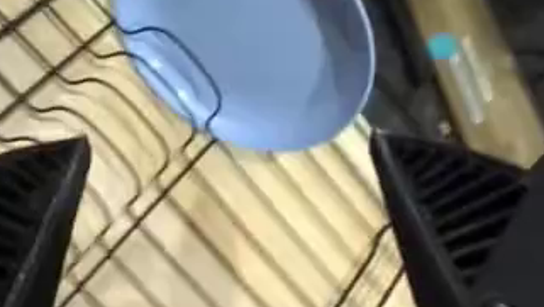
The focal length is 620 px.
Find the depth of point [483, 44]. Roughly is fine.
The camera is 204 centimetres from point [483, 44].
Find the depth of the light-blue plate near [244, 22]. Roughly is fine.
The camera is 40 centimetres from the light-blue plate near [244, 22].
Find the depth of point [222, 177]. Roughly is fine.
The camera is 46 centimetres from point [222, 177].
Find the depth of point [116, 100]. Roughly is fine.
The camera is 42 centimetres from point [116, 100].
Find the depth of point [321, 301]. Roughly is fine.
The camera is 50 centimetres from point [321, 301].
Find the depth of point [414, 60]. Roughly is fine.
The camera is 191 centimetres from point [414, 60].
